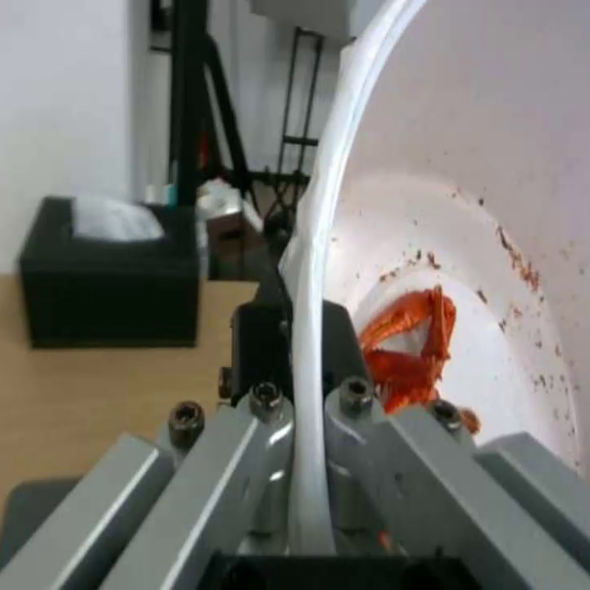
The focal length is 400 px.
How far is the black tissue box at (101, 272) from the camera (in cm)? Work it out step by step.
Real size ≈ 19.3 cm
Edge pixels: (19, 272), (198, 272)
Apparent size = 198 - 19 = 179 px
Distance from the camera = focal length · real size / apparent size = 400 · 19.3 / 179 = 43.1 cm
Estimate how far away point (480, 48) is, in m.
0.176
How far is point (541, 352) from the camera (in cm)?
21.4
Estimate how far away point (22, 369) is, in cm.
45.6
